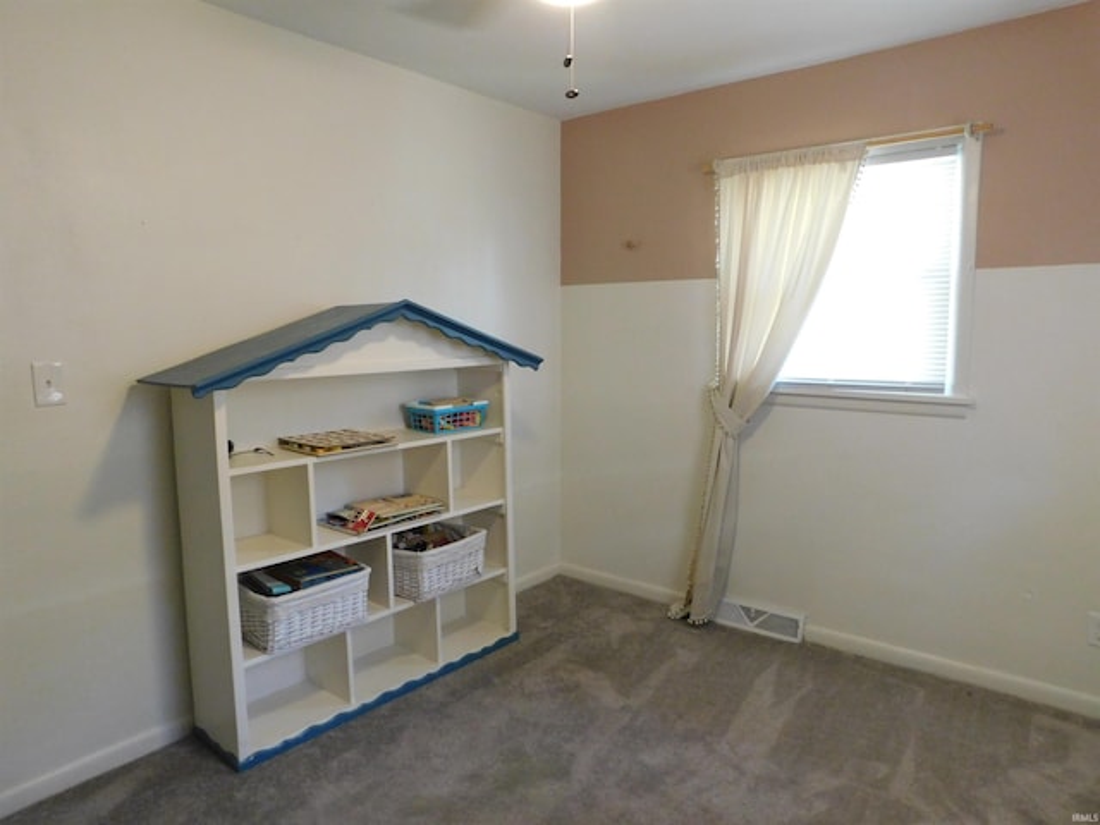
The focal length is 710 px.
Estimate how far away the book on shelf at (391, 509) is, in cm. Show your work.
Endpoints: (349, 525), (444, 506)
Real size ~ 34.5 cm
Size in the image = sqrt((444 - 349)**2 + (525 - 506)**2) = 97 px
Distance = focal length * real size / size in the image = 710 * 34.5 / 97 = 252.5 cm
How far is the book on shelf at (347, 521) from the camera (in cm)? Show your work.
Endpoints: (323, 520), (375, 521)
Real size ~ 17.3 cm
Size in the image = sqrt((375 - 323)**2 + (521 - 520)**2) = 52 px
Distance = focal length * real size / size in the image = 710 * 17.3 / 52 = 236.2 cm
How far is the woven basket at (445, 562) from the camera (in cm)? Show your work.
Endpoints: (392, 562), (485, 562)
Real size ~ 32.9 cm
Size in the image = 485 - 392 = 93 px
Distance = focal length * real size / size in the image = 710 * 32.9 / 93 = 251.2 cm
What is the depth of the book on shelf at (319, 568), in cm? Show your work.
Endpoints: (263, 570), (364, 567)
Real size ~ 32.5 cm
Size in the image = sqrt((364 - 263)**2 + (570 - 567)**2) = 101 px
Distance = focal length * real size / size in the image = 710 * 32.5 / 101 = 228.5 cm
